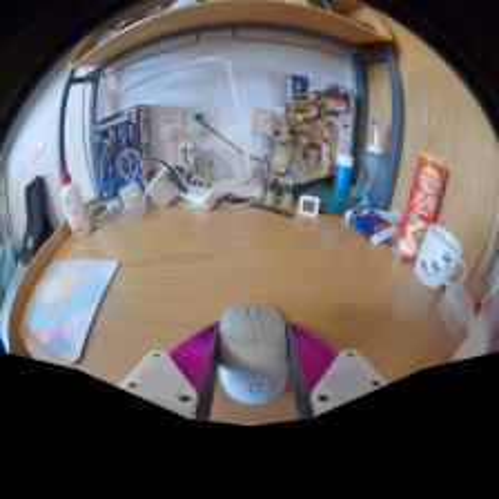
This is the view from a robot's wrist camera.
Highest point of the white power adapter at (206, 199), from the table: 0.045 meters.
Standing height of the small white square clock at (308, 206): 0.039 meters.
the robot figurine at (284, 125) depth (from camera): 0.389 meters.
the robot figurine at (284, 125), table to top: 0.215 meters.
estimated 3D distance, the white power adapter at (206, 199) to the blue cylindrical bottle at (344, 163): 0.371 meters.
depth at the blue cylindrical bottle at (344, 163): 0.444 meters.
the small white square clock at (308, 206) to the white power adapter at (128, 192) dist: 0.467 meters.
